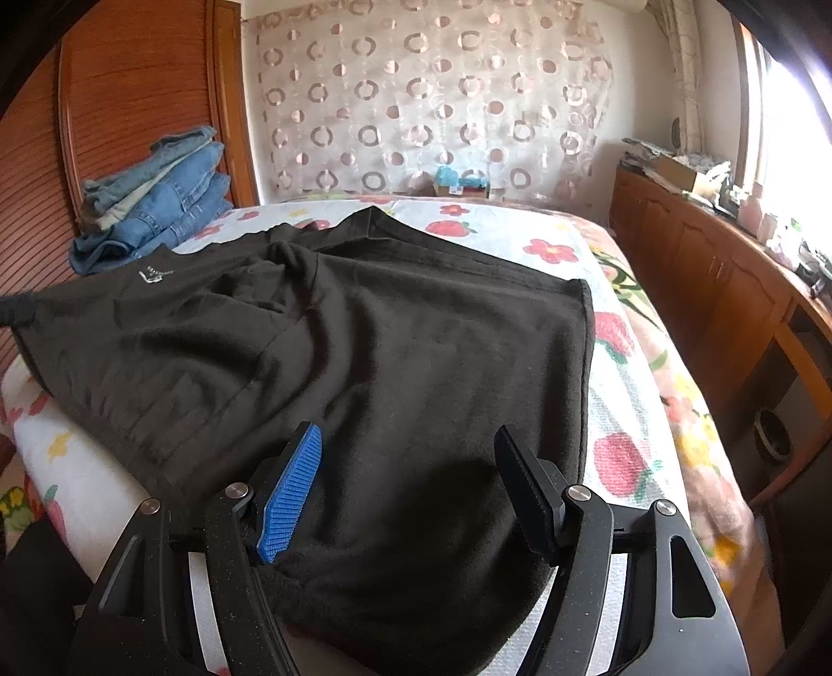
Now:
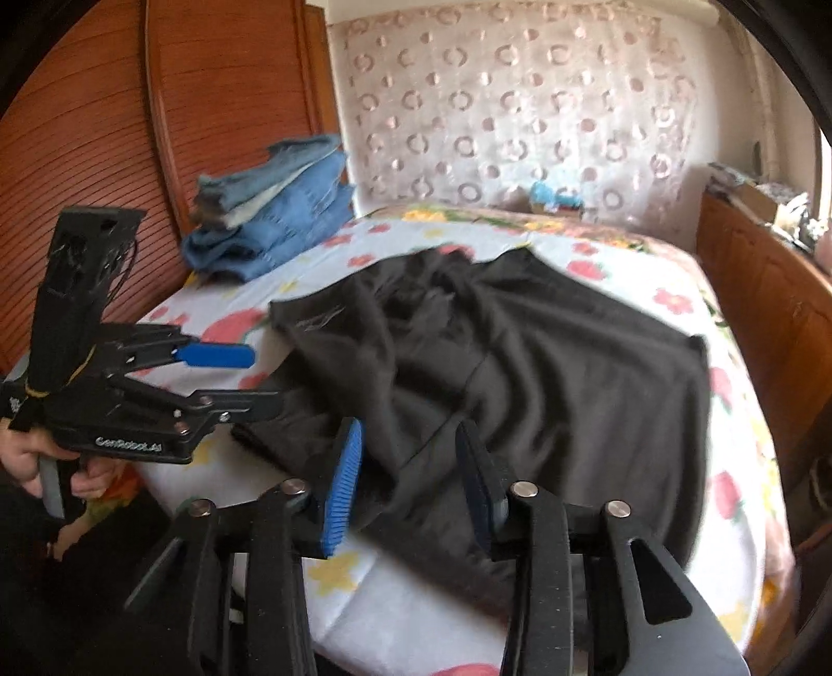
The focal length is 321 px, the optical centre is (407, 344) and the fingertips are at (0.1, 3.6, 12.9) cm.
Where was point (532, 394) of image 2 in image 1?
[337, 355]
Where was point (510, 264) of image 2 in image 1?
[356, 229]
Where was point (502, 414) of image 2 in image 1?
[299, 379]
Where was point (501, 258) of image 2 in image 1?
[345, 222]
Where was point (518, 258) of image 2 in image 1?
[365, 221]
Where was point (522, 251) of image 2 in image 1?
[368, 212]
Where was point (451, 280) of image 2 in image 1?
[284, 250]
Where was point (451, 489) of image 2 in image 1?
[224, 461]
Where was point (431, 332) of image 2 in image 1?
[247, 303]
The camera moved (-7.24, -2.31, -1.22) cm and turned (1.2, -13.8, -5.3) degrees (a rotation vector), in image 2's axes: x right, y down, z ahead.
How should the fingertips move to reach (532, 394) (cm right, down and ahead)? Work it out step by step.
In image 1: (337, 355)
Lens distortion: too large to triangulate
Estimated depth ≈ 17.9 cm
Right of the camera ≈ 7.5 cm
Down from the camera ≈ 3.0 cm
Offset = (right, down, depth) - fingertips = (7.5, 3.0, 17.9) - (0.1, 3.6, 12.9) = (7.4, -0.6, 5.0) cm
Between the fingers? no
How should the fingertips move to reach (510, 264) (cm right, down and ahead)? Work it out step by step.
In image 1: (356, 229)
Lens distortion: too large to triangulate
Estimated depth ≈ 29.9 cm
Right of the camera ≈ 10.3 cm
Down from the camera ≈ -7.9 cm
Offset = (right, down, depth) - fingertips = (10.3, -7.9, 29.9) - (0.1, 3.6, 12.9) = (10.2, -11.5, 17.0) cm
Between the fingers? no
